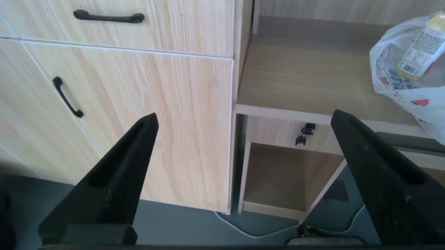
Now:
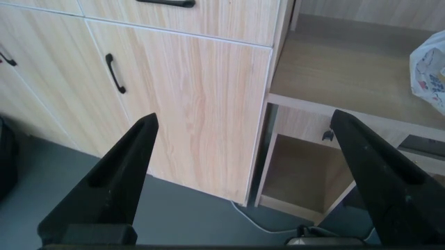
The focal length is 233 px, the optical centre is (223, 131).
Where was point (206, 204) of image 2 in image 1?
[189, 218]
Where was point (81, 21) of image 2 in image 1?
[17, 44]
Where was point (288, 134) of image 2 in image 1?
[261, 142]
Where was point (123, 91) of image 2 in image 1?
[80, 115]
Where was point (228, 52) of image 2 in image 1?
[187, 66]
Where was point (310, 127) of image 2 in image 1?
[282, 133]
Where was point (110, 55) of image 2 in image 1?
[58, 78]
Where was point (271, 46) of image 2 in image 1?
[232, 57]
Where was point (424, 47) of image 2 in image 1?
[381, 44]
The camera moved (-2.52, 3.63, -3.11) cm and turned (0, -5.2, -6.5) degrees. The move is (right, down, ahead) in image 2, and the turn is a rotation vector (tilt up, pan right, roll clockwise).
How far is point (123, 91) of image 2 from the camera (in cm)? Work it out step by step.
Same point in image 1: (80, 115)
Lens distortion: small
Without the rotation = (80, 115) rotated by (0, 5.2, 6.5) degrees = (110, 102)
Disparity in x = 110 - 123 = -13 px
Pixels from centre = 110 - 223 = -113 px
Depth = (focal length · move right - pixels from centre · move ahead) / disparity = (233 · (-2.52) - (-113) · (-3.11)) / (-13) = (-587.16 - 351.43) / (-13) = -938.59 / (-13) = 72.2 cm
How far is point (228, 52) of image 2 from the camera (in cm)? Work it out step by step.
Same point in image 1: (187, 66)
Lens distortion: small
Without the rotation = (187, 66) rotated by (0, 5.2, 6.5) degrees = (216, 64)
Disparity in x = 216 - 228 = -12 px
Pixels from centre = 216 - 223 = -7 px
Depth = (focal length · move right - pixels from centre · move ahead) / disparity = (233 · (-2.52) - (-7) · (-3.11)) / (-12) = (-587.16 - 21.77) / (-12) = -608.93 / (-12) = 50.7 cm
